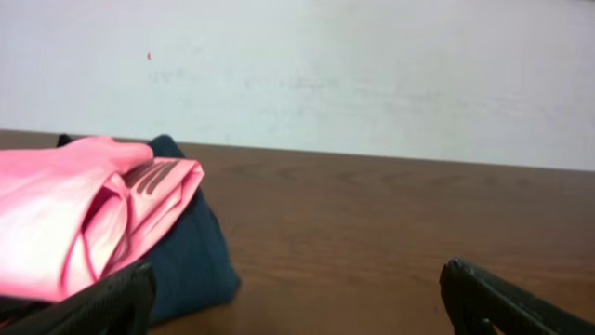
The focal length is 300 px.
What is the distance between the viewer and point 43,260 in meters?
0.203

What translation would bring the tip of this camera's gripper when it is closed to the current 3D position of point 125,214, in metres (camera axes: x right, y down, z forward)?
(-0.141, 0.004, 0.148)

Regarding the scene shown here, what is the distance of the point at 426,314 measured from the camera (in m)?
0.336

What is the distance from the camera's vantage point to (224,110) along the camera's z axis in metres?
0.597

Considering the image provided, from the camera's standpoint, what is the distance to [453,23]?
55.6cm

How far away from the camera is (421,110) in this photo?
0.628 meters

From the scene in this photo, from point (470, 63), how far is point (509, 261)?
1.244 ft

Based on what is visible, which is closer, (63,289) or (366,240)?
(63,289)

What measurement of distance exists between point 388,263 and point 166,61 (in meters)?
0.506

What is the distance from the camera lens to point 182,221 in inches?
12.40

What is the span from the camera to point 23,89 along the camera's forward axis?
0.555 meters

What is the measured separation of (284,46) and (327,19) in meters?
0.092

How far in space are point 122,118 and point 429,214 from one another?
599 mm

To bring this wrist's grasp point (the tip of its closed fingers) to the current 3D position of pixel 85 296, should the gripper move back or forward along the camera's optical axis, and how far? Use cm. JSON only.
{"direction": "back", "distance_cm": 2.7}

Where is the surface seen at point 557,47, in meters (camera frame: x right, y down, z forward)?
(0.507, -0.237, 0.590)

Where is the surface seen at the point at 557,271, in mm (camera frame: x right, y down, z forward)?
(364, 146, 423)

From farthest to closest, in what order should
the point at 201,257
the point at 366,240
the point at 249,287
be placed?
the point at 366,240 > the point at 249,287 > the point at 201,257

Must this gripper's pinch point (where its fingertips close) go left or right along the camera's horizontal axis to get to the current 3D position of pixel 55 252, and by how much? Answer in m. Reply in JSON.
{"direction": "left", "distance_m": 0.168}

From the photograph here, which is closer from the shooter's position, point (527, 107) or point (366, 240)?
point (366, 240)

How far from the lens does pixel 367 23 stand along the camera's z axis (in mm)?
546

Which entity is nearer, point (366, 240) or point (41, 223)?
point (41, 223)

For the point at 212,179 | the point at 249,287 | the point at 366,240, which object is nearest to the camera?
the point at 249,287

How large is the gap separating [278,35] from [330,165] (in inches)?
10.35

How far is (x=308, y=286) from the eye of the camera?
0.350 metres

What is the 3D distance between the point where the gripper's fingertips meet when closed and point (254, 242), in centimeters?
31.8

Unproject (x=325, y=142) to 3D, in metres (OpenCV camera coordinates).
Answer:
(0.054, -0.054, 0.644)
